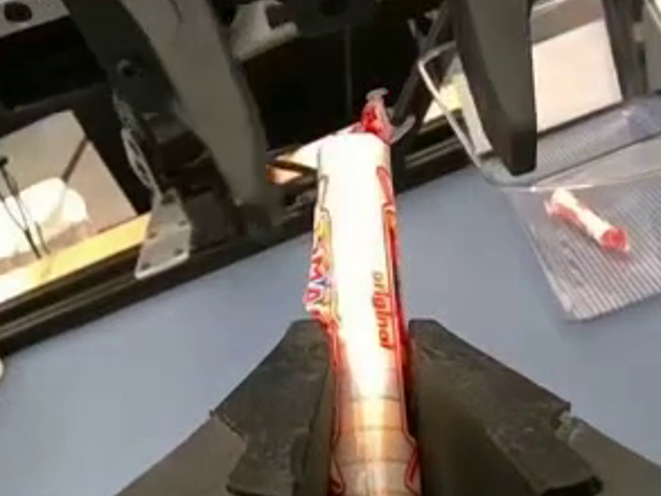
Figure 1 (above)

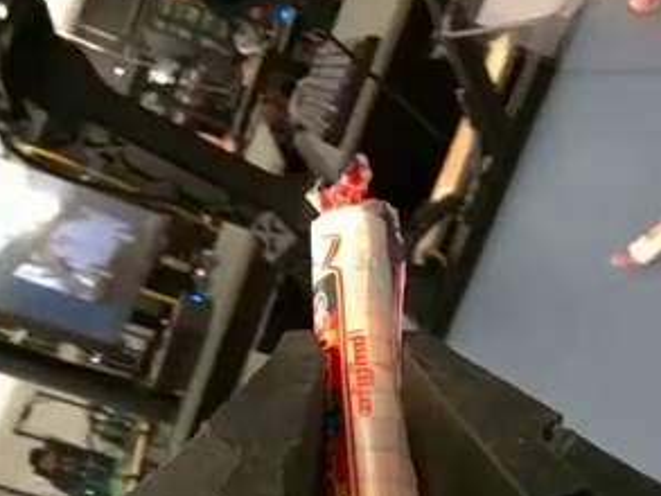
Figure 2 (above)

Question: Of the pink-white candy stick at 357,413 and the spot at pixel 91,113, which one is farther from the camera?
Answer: The more distant is the spot at pixel 91,113.

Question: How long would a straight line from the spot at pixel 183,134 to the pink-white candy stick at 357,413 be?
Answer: Around 49.2cm.

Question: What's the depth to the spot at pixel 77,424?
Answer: The spot at pixel 77,424 sits about 487.7cm away.

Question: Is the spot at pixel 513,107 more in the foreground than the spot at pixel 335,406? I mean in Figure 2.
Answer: No

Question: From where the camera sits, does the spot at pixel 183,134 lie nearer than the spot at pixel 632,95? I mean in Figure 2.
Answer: No

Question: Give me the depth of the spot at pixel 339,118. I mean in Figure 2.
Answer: 97.7cm from the camera.

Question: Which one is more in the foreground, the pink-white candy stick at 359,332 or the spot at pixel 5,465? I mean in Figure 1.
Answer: The pink-white candy stick at 359,332 is nearer.

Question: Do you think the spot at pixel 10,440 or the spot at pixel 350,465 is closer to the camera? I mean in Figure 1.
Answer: Pretty sure it's the spot at pixel 350,465.

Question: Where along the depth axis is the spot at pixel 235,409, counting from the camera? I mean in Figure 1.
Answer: 7.5cm, roughly.

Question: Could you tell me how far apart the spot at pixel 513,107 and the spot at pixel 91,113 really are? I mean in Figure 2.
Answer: Just about 32.8cm.

